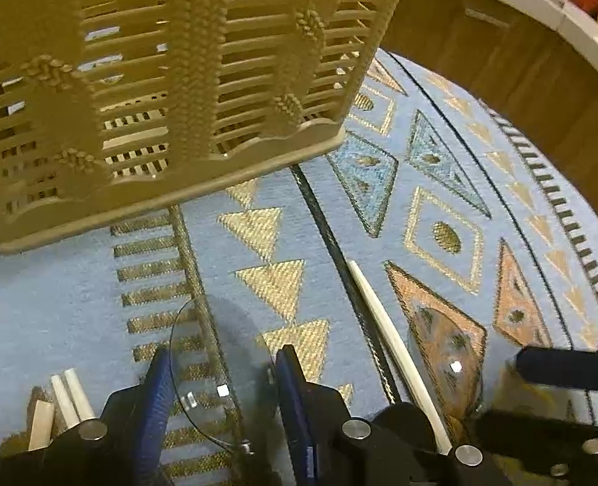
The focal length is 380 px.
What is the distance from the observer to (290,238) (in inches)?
6.29

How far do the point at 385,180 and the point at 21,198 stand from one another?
0.550ft

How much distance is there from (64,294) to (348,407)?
115 mm

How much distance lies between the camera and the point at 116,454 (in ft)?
0.21

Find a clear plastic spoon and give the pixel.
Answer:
[212, 375]

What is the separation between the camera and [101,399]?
0.11 m

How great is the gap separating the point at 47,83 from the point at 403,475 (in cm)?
12.9

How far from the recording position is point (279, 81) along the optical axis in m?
0.13

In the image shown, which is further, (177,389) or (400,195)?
(400,195)

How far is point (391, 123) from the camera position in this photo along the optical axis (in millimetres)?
223

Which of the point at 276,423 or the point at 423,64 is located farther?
the point at 423,64

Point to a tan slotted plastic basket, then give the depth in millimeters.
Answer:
(129, 42), 84 millimeters

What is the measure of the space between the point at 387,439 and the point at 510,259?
16.0 centimetres

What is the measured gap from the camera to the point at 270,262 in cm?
15.2

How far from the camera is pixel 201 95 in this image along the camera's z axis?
0.12m

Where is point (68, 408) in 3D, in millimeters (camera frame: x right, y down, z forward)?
(-75, 56, 100)

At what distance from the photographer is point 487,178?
0.22 m

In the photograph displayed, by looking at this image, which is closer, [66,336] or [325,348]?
[66,336]

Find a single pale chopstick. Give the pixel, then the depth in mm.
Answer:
(382, 313), 150 mm

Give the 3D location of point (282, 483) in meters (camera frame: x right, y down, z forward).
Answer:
(-0.002, 0.081, 0.110)
